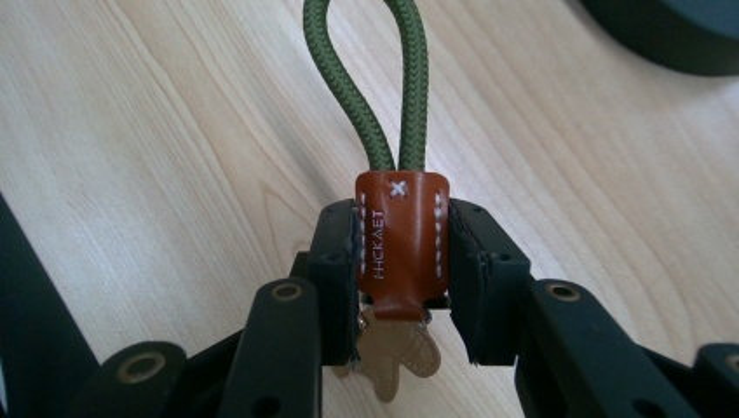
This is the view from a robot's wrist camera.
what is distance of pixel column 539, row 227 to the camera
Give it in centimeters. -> About 17.6cm.
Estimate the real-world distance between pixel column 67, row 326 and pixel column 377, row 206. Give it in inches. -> Approximately 6.2in.
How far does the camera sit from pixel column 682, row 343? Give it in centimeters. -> It's 17.3cm away.
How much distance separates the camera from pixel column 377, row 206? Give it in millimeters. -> Its depth is about 95mm.
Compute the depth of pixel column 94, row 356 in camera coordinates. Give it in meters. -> Around 0.162m.
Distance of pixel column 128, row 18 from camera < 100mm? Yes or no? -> no
